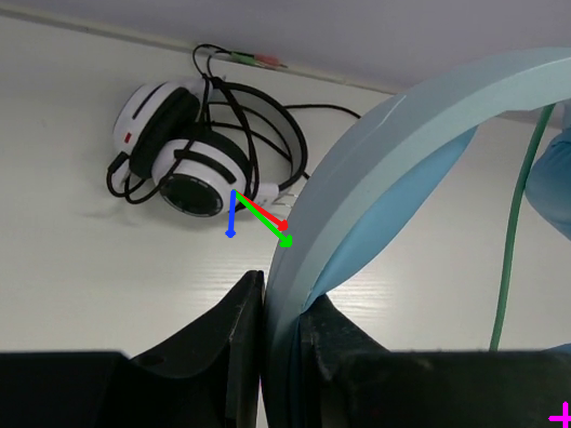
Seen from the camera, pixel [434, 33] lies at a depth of 544 millimetres.
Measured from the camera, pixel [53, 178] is 444 millimetres away.
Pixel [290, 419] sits 113 millimetres from the camera.
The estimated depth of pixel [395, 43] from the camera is 563 millimetres.
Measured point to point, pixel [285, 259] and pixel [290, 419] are 45 millimetres apart.
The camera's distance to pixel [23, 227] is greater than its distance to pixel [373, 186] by 321 millimetres.
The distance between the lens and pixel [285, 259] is 106 millimetres.
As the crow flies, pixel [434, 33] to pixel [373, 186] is 529 millimetres.
